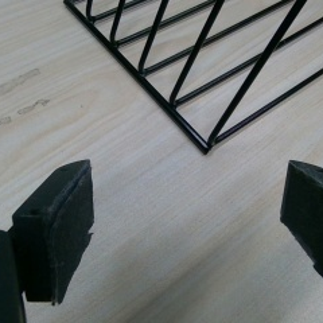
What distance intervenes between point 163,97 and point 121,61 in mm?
40

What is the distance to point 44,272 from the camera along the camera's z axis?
0.066 metres

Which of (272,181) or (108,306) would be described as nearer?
(108,306)

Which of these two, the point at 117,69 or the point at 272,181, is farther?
the point at 117,69

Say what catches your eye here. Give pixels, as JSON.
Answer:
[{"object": "black wire rack", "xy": [255, 61]}]

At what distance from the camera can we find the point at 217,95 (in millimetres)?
177

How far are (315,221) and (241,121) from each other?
0.303 feet

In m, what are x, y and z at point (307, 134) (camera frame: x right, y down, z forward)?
(0.082, -0.016, 0.163)

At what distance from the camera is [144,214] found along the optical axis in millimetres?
140

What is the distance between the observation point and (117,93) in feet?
0.576

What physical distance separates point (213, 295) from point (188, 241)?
0.025m

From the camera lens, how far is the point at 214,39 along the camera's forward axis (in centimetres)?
20.1

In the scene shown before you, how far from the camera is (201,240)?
135 mm

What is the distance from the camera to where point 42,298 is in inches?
2.69

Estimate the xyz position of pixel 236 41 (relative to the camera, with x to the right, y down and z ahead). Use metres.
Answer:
(0.052, -0.083, 0.201)

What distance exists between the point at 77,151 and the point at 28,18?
12.5cm

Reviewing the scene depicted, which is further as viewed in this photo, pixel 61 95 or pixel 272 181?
pixel 61 95

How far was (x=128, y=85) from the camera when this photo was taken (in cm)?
17.9
